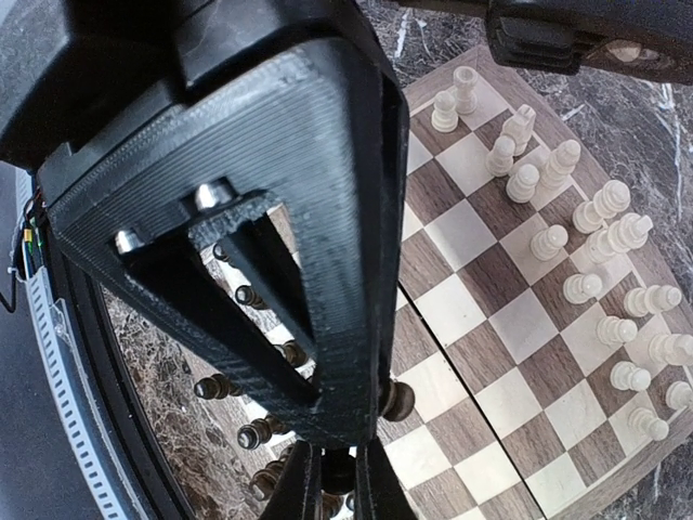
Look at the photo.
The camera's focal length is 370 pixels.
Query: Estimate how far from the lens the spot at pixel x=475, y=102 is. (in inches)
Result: Roughly 7.8in.
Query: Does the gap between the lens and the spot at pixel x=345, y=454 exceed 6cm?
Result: Yes
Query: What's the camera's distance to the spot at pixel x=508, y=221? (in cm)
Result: The depth is 19.0cm.
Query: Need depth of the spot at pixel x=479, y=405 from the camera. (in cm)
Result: About 17.8cm from the camera.
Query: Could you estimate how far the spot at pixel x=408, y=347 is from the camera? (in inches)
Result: It's roughly 7.6in from the lens.
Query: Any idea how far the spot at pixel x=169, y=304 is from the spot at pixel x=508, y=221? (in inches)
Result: Around 7.1in.
